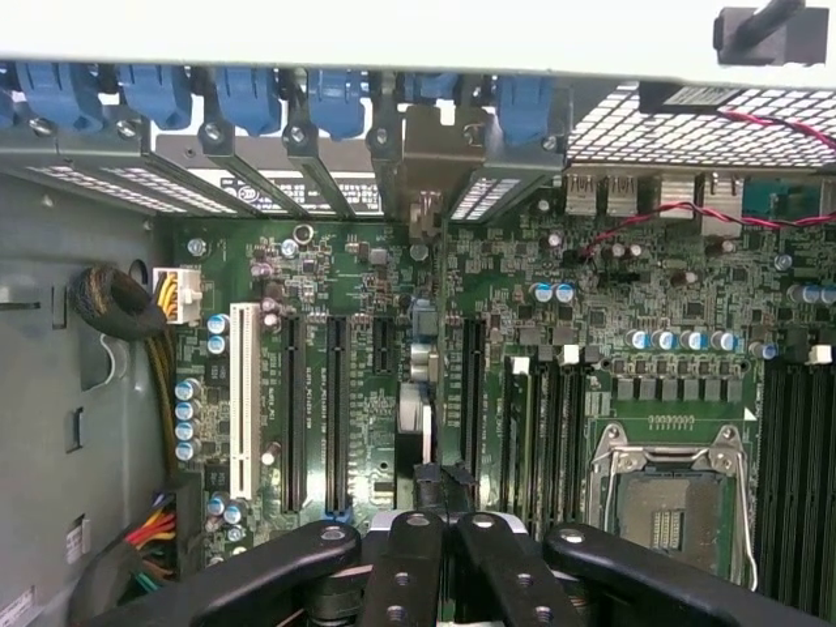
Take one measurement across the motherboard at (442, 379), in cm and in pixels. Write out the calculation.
True size ≈ 29.7 cm
Endpoints: (178, 360), (815, 408)
Size in the image = √((815 − 178)² + (408 − 360)²) = 639 px
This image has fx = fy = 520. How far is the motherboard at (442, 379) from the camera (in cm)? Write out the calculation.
Distance = focal length × true size / size in the image = 520 × 29.7 / 639 = 24.2 cm
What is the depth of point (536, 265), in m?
0.236
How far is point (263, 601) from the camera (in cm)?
8.5
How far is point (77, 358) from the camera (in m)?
0.176
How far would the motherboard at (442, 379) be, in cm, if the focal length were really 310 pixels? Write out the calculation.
Distance = focal length × true size / size in the image = 310 × 29.7 / 639 = 14.4 cm
